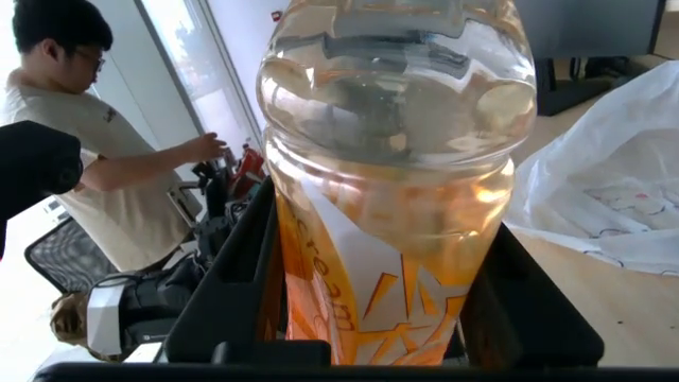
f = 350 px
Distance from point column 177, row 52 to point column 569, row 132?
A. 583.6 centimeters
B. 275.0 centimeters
B
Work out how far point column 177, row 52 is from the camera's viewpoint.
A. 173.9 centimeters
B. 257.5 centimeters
B
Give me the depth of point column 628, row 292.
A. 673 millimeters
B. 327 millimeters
B
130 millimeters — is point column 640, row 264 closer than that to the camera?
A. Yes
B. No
B
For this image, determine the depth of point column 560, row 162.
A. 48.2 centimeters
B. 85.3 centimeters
A
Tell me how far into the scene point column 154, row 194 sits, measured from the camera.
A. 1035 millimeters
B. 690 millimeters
A
